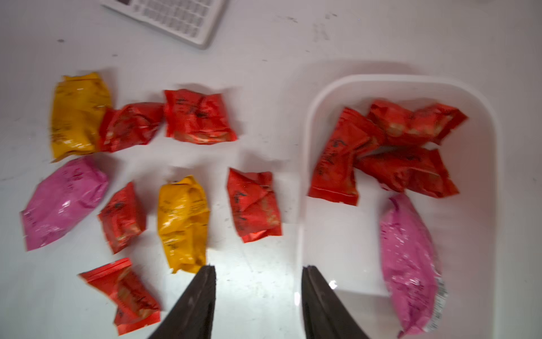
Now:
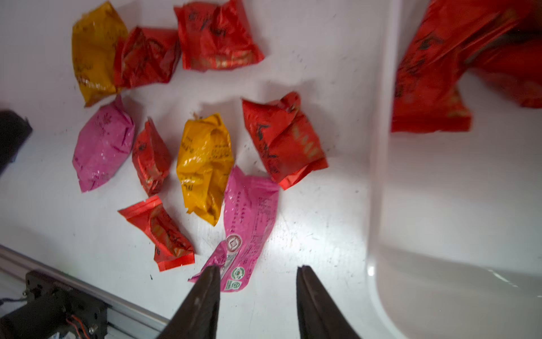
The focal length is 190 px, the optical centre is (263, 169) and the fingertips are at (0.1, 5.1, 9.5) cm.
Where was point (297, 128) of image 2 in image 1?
[266, 201]
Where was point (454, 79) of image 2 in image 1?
[350, 171]
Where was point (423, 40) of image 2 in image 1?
[335, 141]
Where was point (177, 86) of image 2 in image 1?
[156, 148]
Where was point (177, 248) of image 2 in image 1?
[143, 309]
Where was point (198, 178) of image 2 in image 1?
[180, 235]
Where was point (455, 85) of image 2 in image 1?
[352, 174]
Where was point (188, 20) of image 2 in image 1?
[176, 103]
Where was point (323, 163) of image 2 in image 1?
[279, 231]
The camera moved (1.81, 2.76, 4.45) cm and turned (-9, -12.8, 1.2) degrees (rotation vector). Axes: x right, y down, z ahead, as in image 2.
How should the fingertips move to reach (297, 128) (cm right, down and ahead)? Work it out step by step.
Same point in image 1: (266, 201)
Lens distortion: small, but non-square pixels can throw off triangulation
Depth ≈ 16.2 cm
Right of the camera ≈ 2.9 cm
Down from the camera ≈ -3.3 cm
From the fingertips = (right, down, depth) - fingertips = (2.9, -3.3, 16.2) - (0.1, 5.1, 9.5) = (2.8, -8.4, 6.7) cm
Is that point where the fingertips would close? no
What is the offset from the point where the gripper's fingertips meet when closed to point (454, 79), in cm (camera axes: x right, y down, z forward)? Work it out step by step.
Same point in image 1: (350, 171)
Lens distortion: small, but non-square pixels can throw off triangulation
Depth ≈ 13.4 cm
Right of the camera ≈ 13.6 cm
Down from the camera ≈ -5.9 cm
From the fingertips = (right, down, depth) - fingertips = (13.6, -5.9, 13.4) - (0.1, 5.1, 9.5) = (13.5, -11.0, 3.9) cm
Is that point where the fingertips would close? no
